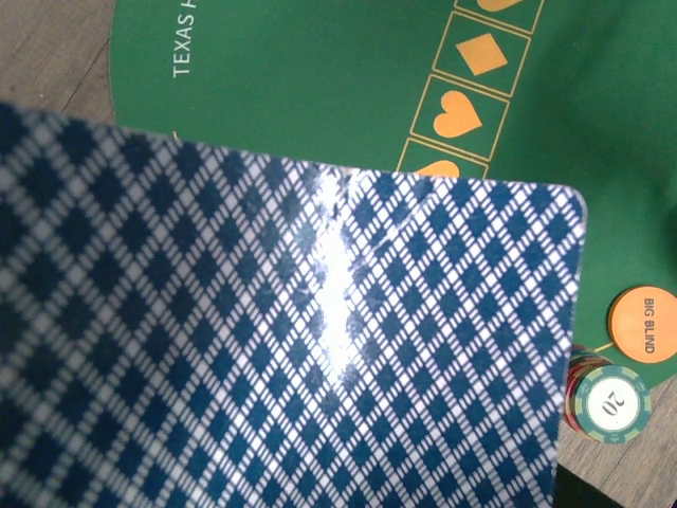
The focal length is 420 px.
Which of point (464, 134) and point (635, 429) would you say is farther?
point (464, 134)

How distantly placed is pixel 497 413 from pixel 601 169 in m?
0.279

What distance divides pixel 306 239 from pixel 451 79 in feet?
0.863

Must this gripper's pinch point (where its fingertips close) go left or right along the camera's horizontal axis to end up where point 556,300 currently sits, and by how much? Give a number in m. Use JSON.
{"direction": "right", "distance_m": 0.023}

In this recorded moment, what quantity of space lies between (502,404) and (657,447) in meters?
0.304

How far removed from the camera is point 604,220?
0.267 m

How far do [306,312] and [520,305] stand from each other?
2.4cm

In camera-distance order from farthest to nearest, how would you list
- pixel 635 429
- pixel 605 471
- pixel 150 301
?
pixel 605 471 → pixel 635 429 → pixel 150 301

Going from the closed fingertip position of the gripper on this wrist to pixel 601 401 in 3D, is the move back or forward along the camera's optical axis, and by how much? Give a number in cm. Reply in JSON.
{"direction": "forward", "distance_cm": 11.3}

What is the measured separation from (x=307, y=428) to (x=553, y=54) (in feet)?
1.012

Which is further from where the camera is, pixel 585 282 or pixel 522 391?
pixel 585 282

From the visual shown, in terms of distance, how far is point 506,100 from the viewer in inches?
10.62

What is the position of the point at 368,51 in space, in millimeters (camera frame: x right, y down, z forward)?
(17, -135, 270)

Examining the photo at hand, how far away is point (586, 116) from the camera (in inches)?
10.62

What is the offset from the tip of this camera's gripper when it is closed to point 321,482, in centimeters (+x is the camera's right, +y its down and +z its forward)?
(-0.3, -1.0, -4.9)

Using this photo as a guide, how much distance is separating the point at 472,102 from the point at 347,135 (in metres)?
0.085

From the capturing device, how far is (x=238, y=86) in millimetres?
269

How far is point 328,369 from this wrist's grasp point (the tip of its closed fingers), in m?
0.055

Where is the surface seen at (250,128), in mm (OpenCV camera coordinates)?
(-60, -84, 268)

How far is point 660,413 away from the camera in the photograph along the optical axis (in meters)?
0.265

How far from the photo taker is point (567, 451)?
0.863 feet

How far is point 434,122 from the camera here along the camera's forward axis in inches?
10.59

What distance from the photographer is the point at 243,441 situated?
0.044 metres

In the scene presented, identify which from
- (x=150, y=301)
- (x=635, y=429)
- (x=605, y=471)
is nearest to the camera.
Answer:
(x=150, y=301)

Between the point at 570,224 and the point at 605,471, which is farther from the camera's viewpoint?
the point at 605,471

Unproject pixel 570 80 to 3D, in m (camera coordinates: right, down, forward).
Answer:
(0.150, -0.117, 0.271)

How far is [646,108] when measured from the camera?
0.887 feet
